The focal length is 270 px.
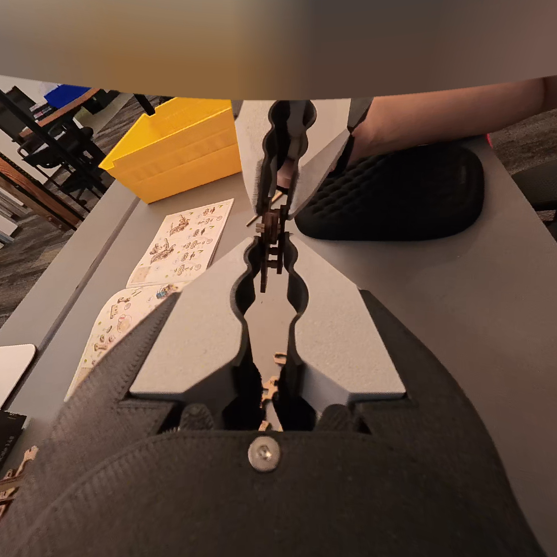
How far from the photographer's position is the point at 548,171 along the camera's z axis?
1.196 ft

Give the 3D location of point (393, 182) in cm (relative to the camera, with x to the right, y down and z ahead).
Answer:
(11.9, -10.1, 28.0)

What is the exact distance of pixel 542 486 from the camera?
148mm

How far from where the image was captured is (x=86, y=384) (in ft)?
0.220

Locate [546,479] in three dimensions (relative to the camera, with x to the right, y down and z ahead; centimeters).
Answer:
(13.6, 10.1, 14.8)

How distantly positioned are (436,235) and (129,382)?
258 millimetres

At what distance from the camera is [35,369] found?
0.371 meters

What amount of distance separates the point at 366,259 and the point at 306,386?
21.2cm

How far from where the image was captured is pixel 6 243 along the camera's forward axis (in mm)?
3316

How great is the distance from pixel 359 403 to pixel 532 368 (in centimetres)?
17.6

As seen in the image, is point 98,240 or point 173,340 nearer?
point 173,340

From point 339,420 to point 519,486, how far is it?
0.163 m

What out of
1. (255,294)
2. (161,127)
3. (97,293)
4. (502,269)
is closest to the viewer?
(502,269)

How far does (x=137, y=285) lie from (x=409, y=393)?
0.391 meters

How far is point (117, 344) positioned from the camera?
0.077 meters

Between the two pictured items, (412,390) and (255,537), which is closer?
(255,537)

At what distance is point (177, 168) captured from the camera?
1.510ft

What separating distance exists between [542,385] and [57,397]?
44.6 cm

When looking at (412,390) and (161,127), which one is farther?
(161,127)

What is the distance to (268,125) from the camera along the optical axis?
146 mm

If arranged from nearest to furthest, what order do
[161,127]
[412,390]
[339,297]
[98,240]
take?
1. [412,390]
2. [339,297]
3. [98,240]
4. [161,127]

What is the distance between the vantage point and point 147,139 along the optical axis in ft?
1.907

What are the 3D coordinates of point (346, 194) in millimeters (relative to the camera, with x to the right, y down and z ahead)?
(75, -94, 299)
